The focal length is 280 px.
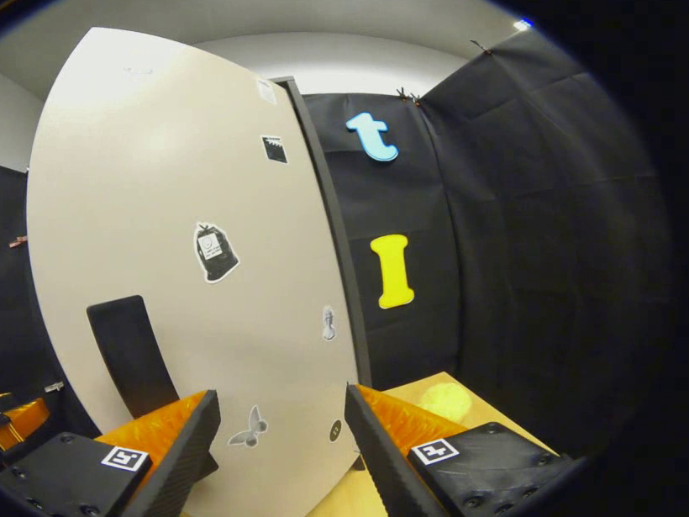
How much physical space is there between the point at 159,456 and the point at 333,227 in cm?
33.7

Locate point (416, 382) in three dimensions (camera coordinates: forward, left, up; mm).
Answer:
(793, -264, -452)

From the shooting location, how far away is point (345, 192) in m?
0.892

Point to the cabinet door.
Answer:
(189, 238)

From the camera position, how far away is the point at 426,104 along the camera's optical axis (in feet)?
3.021

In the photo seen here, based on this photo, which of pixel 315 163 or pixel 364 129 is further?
pixel 364 129

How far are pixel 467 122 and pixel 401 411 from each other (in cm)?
100.5

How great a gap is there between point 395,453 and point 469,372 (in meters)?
1.165

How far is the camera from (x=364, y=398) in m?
0.118

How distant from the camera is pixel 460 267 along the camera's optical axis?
3.304 feet

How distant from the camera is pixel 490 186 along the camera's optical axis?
0.793m

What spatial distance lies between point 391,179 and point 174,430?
98.3 centimetres

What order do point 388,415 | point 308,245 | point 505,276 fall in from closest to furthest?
point 388,415
point 308,245
point 505,276

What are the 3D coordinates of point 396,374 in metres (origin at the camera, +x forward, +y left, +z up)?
(0.982, -0.232, -0.511)

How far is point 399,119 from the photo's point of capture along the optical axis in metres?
0.958

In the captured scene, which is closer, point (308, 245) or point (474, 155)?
point (308, 245)

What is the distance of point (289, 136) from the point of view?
321 mm

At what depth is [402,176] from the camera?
946 millimetres
